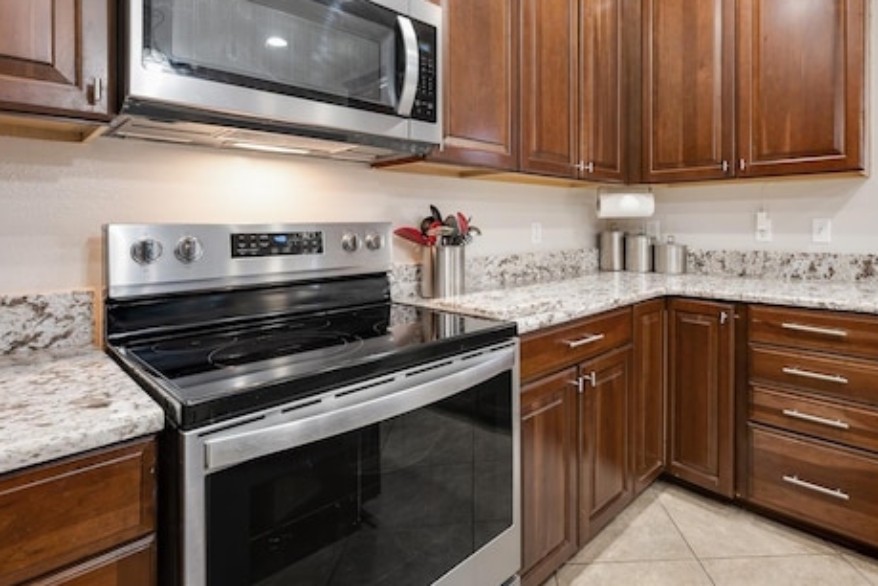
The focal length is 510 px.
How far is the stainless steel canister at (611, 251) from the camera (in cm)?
284.6
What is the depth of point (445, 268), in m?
1.91
